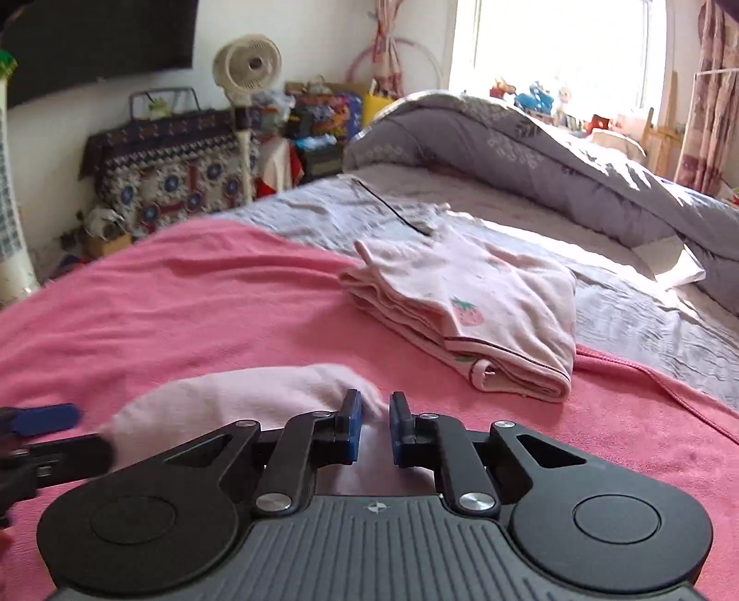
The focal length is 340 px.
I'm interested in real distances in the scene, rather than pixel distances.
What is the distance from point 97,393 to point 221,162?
121.9 cm

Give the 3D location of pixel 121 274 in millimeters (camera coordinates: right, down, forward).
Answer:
(-220, -38, 238)

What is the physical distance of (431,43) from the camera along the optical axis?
1.787m

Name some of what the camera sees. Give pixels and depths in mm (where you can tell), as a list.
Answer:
- pale pink garment (240, 398)
- grey sheet (647, 315): 293 mm
- folded pink strawberry-print garment (467, 305)
- patterned cabinet (171, 171): 981 mm
- pink blanket (185, 305): 220 mm
- grey quilt (554, 157): 532 mm

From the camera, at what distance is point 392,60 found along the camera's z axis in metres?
1.838

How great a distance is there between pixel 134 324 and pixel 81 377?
5.8 centimetres

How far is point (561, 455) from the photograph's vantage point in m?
0.071

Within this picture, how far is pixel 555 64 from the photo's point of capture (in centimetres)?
179.8

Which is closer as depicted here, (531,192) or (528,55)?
(531,192)

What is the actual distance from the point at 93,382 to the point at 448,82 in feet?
8.240

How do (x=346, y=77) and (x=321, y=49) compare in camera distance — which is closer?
(x=321, y=49)

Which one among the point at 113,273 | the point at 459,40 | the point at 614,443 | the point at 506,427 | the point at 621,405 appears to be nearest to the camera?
the point at 506,427

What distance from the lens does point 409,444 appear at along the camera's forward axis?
91mm

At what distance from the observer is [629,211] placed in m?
0.497

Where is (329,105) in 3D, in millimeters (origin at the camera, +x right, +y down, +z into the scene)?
(-242, -1090, 1520)

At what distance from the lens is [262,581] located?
3.7cm

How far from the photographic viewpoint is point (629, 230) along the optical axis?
50.8 cm

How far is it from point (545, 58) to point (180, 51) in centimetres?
239.2
